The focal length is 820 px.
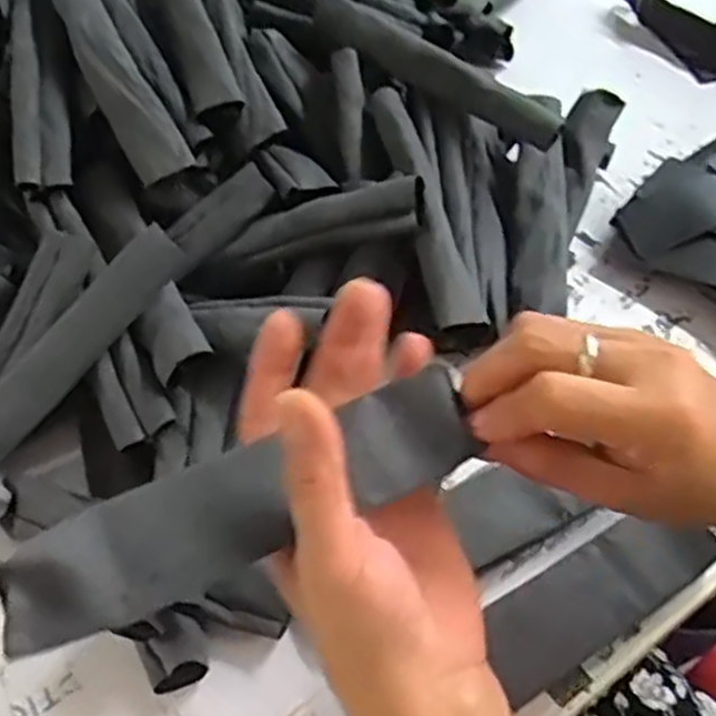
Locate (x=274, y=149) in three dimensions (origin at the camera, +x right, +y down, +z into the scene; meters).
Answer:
(-0.057, -0.142, 0.549)

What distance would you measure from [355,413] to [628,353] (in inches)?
4.18

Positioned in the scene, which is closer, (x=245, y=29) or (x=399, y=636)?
(x=399, y=636)

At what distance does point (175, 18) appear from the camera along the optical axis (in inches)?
21.07

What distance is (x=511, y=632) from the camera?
416 mm

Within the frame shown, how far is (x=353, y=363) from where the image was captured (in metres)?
0.323

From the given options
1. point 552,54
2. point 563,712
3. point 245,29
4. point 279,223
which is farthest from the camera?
point 552,54

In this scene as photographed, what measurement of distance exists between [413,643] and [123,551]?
10.5cm

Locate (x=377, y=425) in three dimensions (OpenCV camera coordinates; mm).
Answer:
(8, 26, 321)

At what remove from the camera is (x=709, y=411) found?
294mm

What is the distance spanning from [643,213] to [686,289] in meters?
0.062

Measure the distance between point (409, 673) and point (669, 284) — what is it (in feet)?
1.179

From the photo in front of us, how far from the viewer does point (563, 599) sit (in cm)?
42.3

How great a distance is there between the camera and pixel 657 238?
0.555m

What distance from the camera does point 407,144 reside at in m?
0.502

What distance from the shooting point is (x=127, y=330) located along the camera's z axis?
0.469 m

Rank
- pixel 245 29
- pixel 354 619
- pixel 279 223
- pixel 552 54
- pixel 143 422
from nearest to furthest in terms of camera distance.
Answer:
pixel 354 619 → pixel 143 422 → pixel 279 223 → pixel 245 29 → pixel 552 54

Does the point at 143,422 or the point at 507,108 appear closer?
the point at 143,422

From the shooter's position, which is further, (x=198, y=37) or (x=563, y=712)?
(x=198, y=37)

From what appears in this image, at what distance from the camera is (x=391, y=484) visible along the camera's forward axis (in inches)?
12.07

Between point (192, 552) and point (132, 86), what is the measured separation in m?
0.345

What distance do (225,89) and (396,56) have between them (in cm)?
11.6

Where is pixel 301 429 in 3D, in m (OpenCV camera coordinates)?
(-0.019, 0.024, 0.277)
